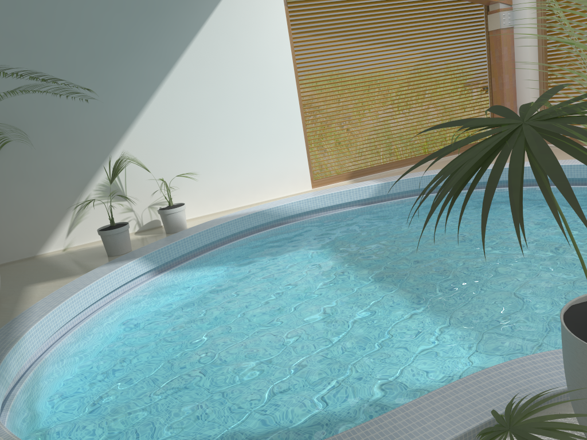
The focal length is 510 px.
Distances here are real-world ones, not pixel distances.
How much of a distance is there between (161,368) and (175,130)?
4.48 metres

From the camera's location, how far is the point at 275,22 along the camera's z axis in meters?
8.02

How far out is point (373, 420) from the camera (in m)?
2.61

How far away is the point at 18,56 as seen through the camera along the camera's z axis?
682cm

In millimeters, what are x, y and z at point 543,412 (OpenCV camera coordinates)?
(1274, 979, 2589)

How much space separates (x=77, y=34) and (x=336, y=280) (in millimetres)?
4984

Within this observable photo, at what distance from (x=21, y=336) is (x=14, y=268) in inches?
116

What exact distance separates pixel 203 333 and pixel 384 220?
3529 mm

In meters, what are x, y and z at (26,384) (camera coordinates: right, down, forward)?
(-2.25, 1.38, 4.27)

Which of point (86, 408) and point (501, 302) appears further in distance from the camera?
point (501, 302)

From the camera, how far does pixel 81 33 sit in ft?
23.1

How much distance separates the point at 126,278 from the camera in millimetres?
6015

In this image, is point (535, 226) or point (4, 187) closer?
point (535, 226)

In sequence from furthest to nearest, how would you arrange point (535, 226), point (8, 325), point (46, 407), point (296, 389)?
point (535, 226) → point (8, 325) → point (46, 407) → point (296, 389)

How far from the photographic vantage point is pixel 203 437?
10.6 ft

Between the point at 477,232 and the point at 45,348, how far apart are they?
4.89 m

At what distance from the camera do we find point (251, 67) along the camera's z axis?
8.01m

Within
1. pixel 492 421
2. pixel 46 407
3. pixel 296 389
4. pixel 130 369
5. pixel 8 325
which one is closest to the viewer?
pixel 492 421

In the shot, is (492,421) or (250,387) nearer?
(492,421)

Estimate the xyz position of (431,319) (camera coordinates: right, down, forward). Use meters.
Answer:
(1.15, 0.83, 4.25)

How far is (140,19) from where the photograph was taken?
23.9ft

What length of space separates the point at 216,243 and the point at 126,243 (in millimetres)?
1232

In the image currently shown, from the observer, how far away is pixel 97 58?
283 inches
